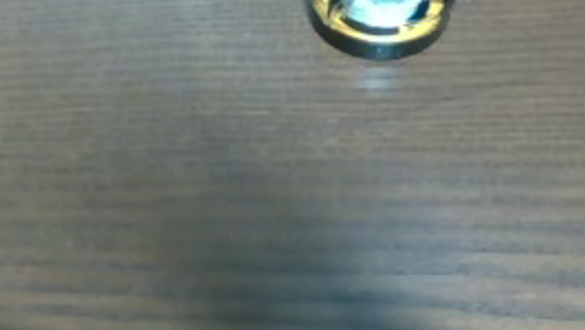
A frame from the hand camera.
The difference in camera distance, pixel 557,73 minus pixel 130,221, is 37 millimeters.
Seen from the camera, of pixel 460,84 and pixel 412,247 the further one is pixel 460,84.
Pixel 480,179 has a depth from the camera of 215 millimeters.
The range offset of pixel 185,49 beyond pixel 300,223 is 33 millimeters.
